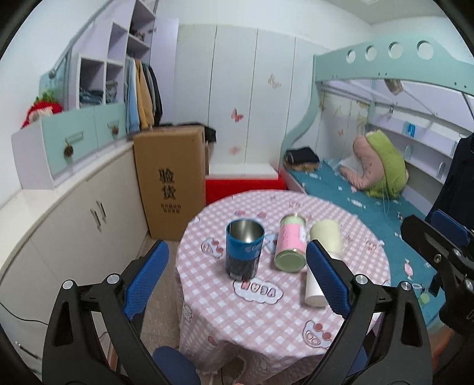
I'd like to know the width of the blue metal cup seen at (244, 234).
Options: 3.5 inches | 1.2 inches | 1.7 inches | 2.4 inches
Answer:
2.4 inches
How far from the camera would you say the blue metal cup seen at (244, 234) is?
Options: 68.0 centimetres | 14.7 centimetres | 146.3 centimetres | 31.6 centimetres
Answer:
31.6 centimetres
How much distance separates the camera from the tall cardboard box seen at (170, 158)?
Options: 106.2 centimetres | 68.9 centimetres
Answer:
106.2 centimetres
